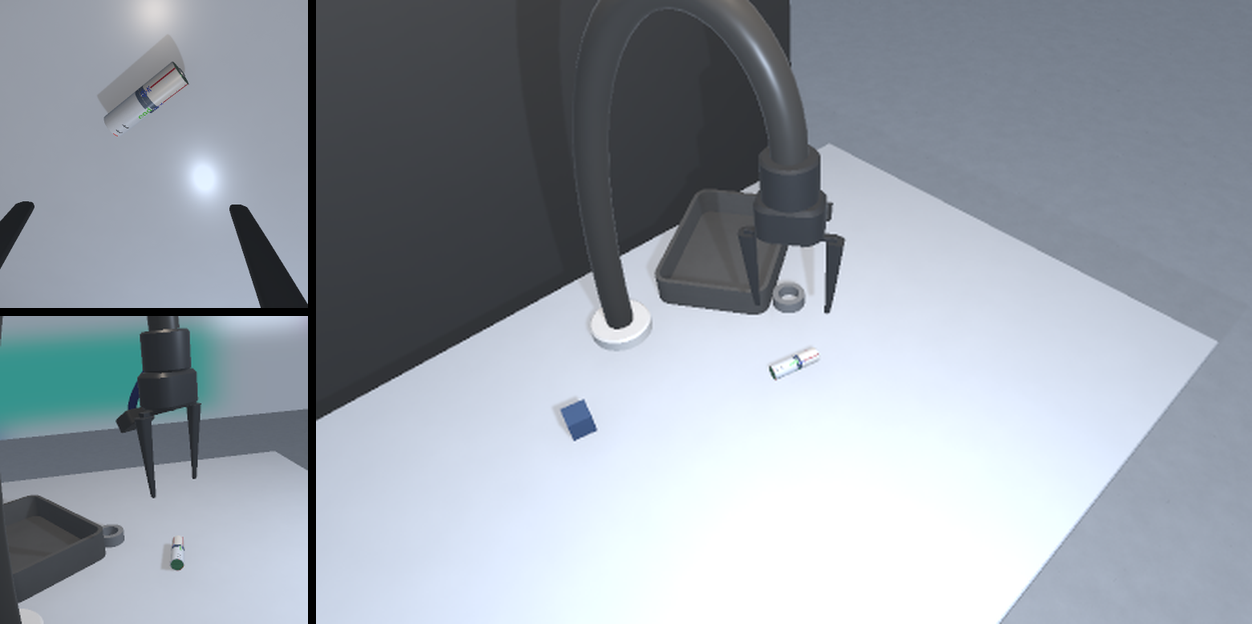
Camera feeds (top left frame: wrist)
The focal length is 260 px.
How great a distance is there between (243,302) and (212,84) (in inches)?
13.46

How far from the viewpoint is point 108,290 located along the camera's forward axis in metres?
0.370

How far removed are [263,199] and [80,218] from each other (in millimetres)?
200

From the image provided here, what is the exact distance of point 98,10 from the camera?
6.99 inches

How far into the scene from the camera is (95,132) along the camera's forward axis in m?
0.230

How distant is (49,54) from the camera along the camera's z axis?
7.63 inches

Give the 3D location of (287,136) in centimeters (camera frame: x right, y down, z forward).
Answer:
(11.9, -1.5, 23.0)

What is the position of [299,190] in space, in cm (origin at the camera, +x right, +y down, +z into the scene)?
(14.9, 3.7, 26.5)

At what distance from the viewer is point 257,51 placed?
19.1 centimetres

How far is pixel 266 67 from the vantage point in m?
0.198

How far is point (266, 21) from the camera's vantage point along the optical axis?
0.591 ft

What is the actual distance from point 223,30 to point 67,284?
368 millimetres

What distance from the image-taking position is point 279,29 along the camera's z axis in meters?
0.183

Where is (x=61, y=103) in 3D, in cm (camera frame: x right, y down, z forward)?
(-7.7, -4.3, 21.5)

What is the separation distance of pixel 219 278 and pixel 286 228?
120 millimetres

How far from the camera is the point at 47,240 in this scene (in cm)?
31.1

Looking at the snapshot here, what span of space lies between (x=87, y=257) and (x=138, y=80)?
23.8 centimetres
